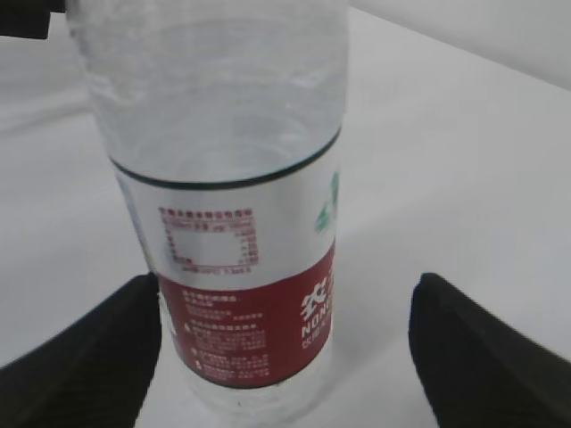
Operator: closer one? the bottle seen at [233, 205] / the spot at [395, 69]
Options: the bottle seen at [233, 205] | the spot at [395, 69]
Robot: the bottle seen at [233, 205]
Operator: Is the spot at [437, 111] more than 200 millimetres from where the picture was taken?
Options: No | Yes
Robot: Yes
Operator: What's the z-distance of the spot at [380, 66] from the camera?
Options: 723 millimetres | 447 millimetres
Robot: 447 millimetres
